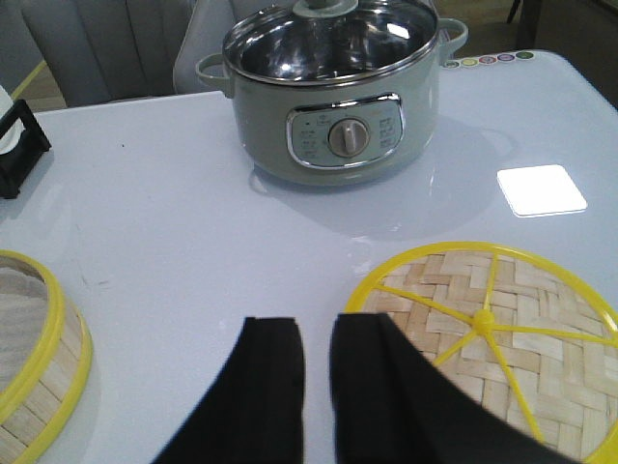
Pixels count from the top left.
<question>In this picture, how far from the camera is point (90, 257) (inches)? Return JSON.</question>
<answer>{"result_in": 20.5}</answer>
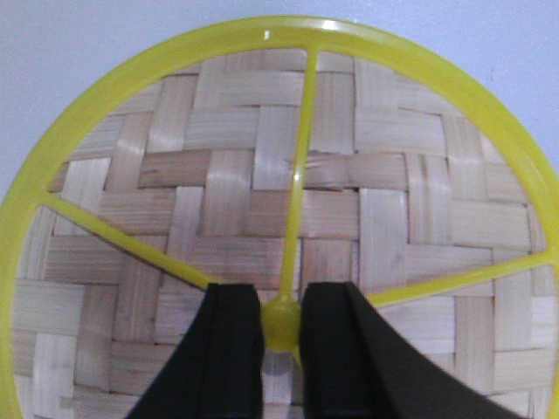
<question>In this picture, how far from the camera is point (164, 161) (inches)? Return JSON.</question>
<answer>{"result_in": 6.1}</answer>
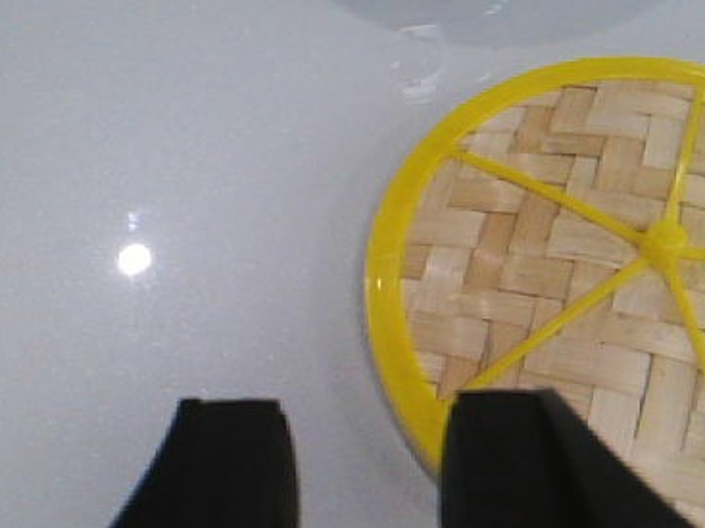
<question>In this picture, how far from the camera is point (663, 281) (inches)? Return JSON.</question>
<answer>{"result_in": 13.7}</answer>
